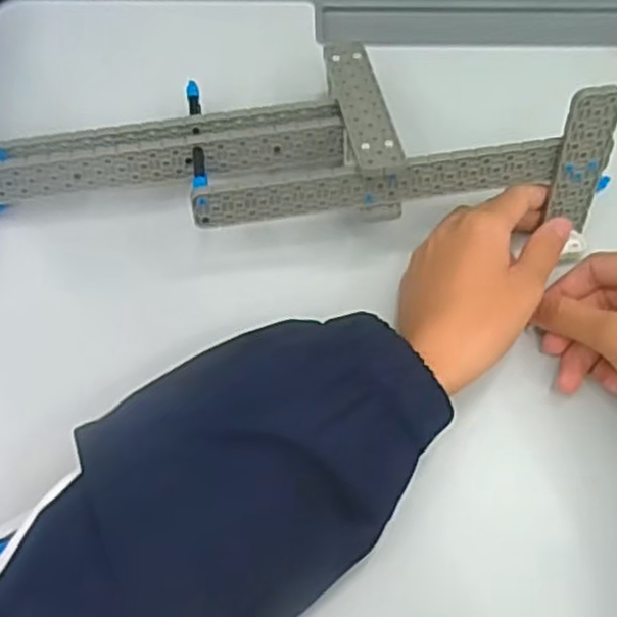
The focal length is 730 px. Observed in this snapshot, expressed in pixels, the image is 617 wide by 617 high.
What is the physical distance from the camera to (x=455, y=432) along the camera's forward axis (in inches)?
15.22

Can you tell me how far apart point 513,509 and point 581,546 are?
0.122 feet

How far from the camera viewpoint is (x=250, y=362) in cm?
35.0

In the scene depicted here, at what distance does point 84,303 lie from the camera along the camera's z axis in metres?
0.420

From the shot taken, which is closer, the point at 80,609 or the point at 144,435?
the point at 80,609

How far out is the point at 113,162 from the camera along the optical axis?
0.409m

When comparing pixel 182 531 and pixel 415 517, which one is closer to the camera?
pixel 182 531

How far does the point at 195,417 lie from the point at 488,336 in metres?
0.142

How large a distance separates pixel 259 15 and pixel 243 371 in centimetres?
28.1

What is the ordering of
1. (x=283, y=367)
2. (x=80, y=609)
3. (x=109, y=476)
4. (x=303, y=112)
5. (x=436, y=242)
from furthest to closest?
(x=303, y=112), (x=436, y=242), (x=283, y=367), (x=109, y=476), (x=80, y=609)

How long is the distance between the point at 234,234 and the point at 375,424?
16.7cm

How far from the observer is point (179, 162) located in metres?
0.415

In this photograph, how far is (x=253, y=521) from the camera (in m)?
0.305

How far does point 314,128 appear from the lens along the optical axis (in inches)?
16.30

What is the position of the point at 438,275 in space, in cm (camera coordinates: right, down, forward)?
(6.5, -1.6, 36.6)

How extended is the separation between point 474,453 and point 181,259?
7.88 inches

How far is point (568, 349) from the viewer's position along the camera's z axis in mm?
401

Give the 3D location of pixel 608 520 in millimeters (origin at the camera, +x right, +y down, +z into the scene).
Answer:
(152, 108, 371)

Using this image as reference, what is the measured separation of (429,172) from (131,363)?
197 millimetres

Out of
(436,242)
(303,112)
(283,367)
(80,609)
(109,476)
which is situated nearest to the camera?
(80,609)

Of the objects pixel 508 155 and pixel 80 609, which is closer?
pixel 80 609

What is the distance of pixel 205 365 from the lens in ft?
1.179

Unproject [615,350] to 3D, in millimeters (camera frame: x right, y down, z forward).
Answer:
(149, 21, 359)
